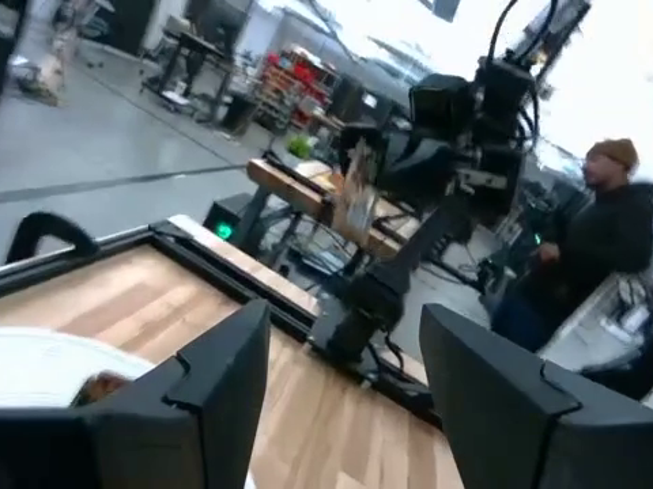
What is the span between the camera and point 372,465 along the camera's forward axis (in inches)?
20.28

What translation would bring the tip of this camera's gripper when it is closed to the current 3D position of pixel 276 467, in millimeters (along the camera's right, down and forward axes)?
(-58, 206, 329)

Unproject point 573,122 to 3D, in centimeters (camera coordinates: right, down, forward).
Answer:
(195.5, -96.5, 352.7)

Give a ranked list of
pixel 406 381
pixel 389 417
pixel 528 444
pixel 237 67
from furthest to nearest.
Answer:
pixel 237 67
pixel 406 381
pixel 389 417
pixel 528 444

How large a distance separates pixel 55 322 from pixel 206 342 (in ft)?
1.507

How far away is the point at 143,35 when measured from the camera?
14.764 ft

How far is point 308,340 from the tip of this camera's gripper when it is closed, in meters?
0.568

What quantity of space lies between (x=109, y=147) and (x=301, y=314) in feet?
10.163

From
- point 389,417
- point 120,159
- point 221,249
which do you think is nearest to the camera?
point 389,417

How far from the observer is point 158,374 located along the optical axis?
0.216 ft

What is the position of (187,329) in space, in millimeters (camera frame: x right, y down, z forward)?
(-177, 108, 553)

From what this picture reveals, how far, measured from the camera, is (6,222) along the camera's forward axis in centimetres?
188.0

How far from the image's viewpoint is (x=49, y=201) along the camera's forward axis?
7.217 feet

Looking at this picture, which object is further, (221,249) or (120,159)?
(120,159)

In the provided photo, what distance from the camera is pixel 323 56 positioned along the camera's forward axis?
4287mm

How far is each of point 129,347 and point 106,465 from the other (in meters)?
0.494

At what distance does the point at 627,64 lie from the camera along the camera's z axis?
3339 millimetres

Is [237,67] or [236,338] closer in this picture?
[236,338]

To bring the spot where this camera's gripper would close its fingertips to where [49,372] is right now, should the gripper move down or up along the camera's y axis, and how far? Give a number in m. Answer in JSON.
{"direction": "down", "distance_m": 0.098}

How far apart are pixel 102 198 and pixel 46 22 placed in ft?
7.039

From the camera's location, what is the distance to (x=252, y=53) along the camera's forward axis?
4410 mm

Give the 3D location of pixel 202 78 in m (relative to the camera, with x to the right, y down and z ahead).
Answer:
(-1.289, -1.721, 4.520)

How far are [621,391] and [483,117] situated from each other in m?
0.455

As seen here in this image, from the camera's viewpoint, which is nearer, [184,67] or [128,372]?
[128,372]

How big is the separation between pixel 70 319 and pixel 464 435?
1.606ft

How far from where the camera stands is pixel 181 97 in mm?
4539

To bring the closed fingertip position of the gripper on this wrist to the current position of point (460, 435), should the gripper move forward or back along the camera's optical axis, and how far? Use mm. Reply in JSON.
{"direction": "back", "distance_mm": 24}
